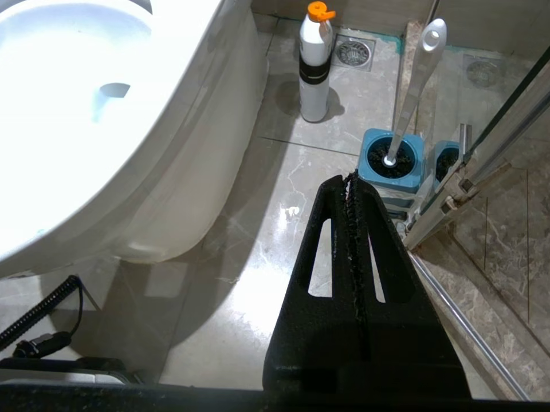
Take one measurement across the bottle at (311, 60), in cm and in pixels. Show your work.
Real size: about 5.6 cm
Opposite edges: (299, 60), (330, 62)
Size in the image = sqrt((330 - 299)^2 + (62 - 60)^2) = 31 px
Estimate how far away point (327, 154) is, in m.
0.791
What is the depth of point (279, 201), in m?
0.751
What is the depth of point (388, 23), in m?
0.871
